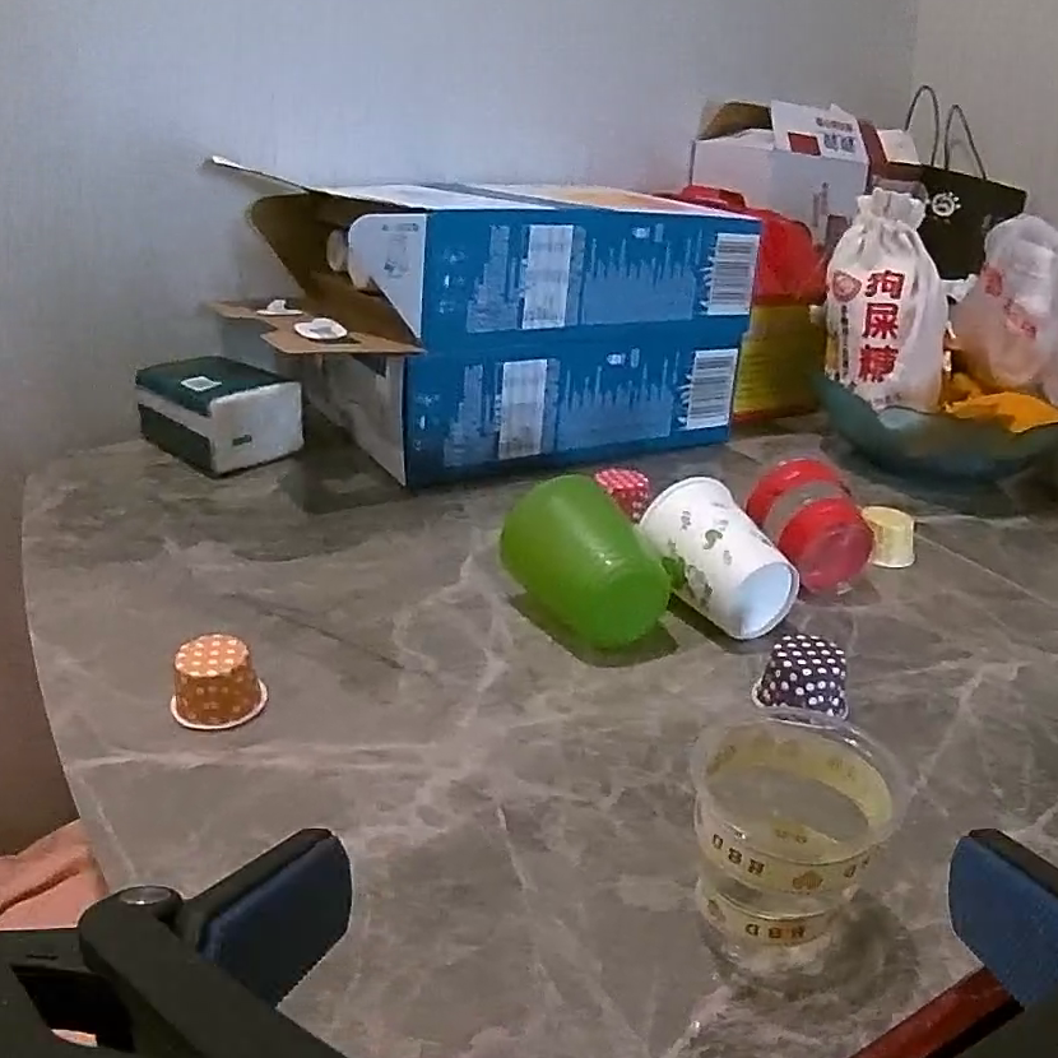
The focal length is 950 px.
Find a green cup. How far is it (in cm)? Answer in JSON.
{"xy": [572, 548], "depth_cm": 49.4}
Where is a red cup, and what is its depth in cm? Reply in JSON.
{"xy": [799, 502], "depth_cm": 57.8}
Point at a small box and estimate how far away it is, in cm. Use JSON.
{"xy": [226, 416], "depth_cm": 65.7}
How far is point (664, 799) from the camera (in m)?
0.408
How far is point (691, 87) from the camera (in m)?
0.944
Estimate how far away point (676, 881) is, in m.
0.364
